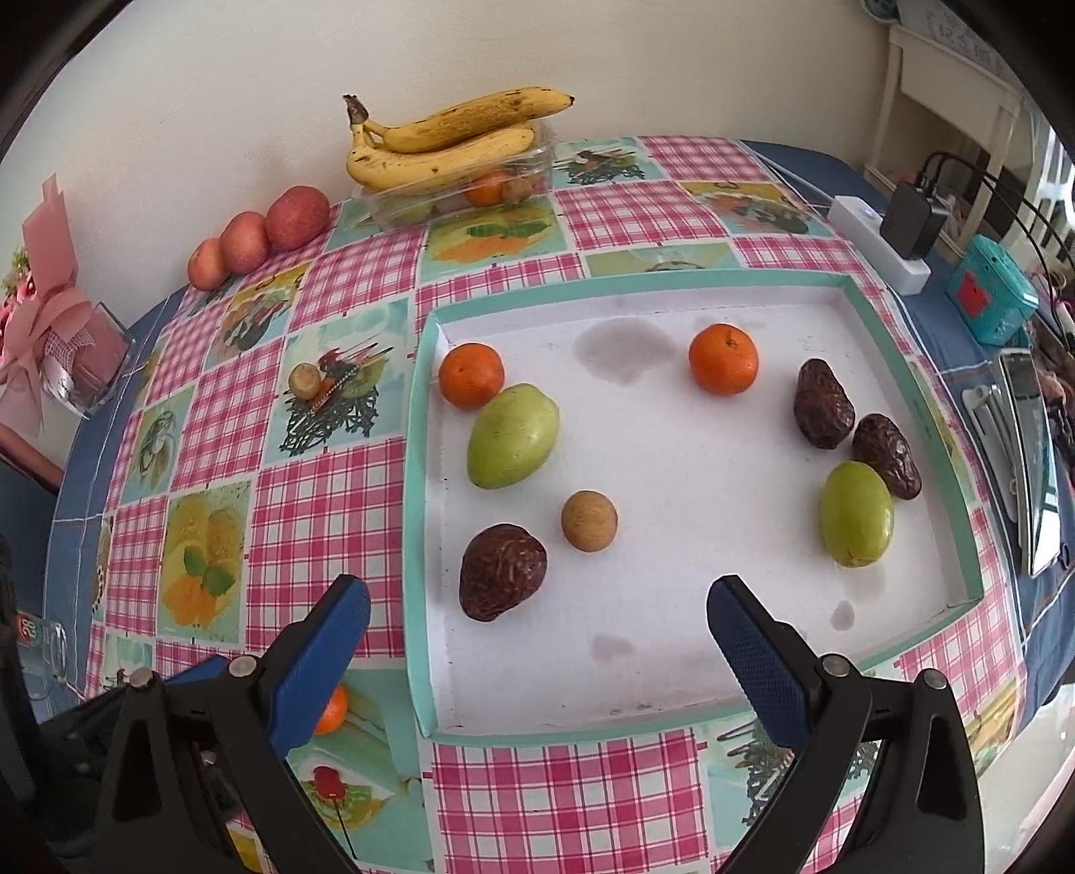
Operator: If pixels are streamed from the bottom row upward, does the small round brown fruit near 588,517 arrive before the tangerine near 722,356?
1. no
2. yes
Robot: 2.
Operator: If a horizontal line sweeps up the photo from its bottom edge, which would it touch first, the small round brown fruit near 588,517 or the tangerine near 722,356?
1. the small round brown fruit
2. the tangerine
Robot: 1.
